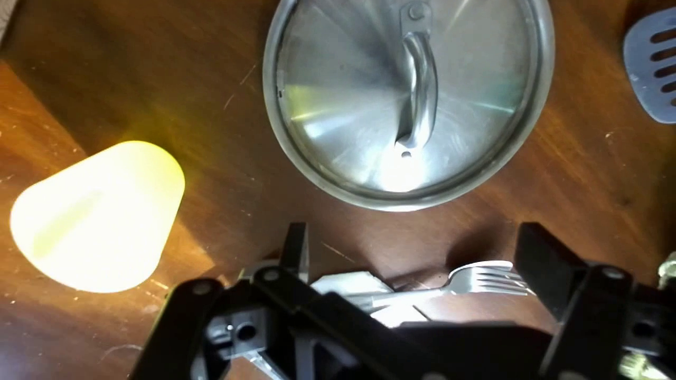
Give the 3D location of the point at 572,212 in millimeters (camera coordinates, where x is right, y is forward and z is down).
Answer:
(194, 324, 17)

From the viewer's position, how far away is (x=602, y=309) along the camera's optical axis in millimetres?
92

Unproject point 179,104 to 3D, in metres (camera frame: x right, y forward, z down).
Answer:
(-0.110, 0.265, -0.060)

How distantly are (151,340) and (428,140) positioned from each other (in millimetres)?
236

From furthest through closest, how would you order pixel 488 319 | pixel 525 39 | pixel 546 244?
pixel 488 319 > pixel 525 39 > pixel 546 244

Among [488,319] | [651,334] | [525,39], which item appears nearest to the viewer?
[651,334]

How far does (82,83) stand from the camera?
0.840 ft

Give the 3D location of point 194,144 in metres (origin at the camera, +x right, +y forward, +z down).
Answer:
(-0.105, 0.280, -0.034)

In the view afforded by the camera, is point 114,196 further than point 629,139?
No

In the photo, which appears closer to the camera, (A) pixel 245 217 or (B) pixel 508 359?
(B) pixel 508 359

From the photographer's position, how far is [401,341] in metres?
0.079

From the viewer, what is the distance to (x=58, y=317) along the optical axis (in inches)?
13.95

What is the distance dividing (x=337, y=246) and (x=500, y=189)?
14.1 centimetres

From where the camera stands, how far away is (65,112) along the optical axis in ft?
0.868

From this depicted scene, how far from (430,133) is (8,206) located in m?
0.325

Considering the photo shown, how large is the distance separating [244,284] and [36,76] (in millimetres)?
240

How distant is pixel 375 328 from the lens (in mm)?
86

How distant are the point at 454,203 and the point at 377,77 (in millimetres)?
122

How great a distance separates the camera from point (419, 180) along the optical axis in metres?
0.303

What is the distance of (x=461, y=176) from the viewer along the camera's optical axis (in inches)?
11.83

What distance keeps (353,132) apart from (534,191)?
156 millimetres

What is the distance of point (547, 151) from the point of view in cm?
29.5

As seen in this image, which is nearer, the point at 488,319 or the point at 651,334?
the point at 651,334
